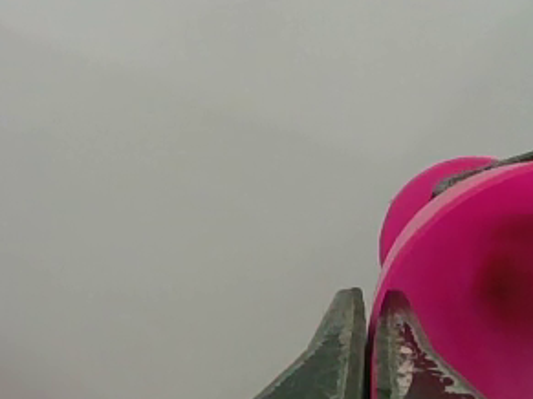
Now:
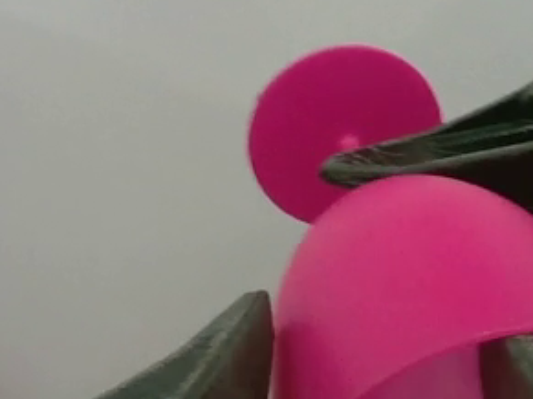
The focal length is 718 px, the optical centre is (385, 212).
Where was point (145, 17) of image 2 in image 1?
[200, 49]
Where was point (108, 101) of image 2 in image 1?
[165, 134]
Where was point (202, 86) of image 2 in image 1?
[257, 116]
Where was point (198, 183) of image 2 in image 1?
[255, 213]
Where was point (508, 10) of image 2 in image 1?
out of view
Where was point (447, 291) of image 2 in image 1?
moved
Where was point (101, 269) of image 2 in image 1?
[161, 301]
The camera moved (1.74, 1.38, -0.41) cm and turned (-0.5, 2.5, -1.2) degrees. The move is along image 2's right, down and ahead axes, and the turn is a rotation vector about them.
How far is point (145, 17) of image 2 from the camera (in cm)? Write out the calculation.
Same point in image 1: (200, 49)
Lens distortion: small
Corrected for the turn = (200, 49) rotated by (0.5, -2.5, 1.2) degrees = (169, 36)
Parallax in x = 169 - 145 = 24 px
Pixels from centre = 169 - 385 = -216 px
Depth = (focal length · move right - pixels from centre · move ahead) / parallax = (718 · 1.74 - (-216) · (-0.41)) / 24 = (1249.32 - 88.56) / 24 = 1160.76 / 24 = 48.4 cm
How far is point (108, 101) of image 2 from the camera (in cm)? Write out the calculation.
Same point in image 1: (165, 134)
Lens distortion: small
Corrected for the turn = (165, 134) rotated by (0.5, -2.5, 1.2) degrees = (132, 121)
Parallax in x = 132 - 108 = 24 px
Pixels from centre = 132 - 385 = -253 px
Depth = (focal length · move right - pixels from centre · move ahead) / parallax = (718 · 1.74 - (-253) · (-0.41)) / 24 = (1249.32 - 103.73) / 24 = 1145.59 / 24 = 47.7 cm
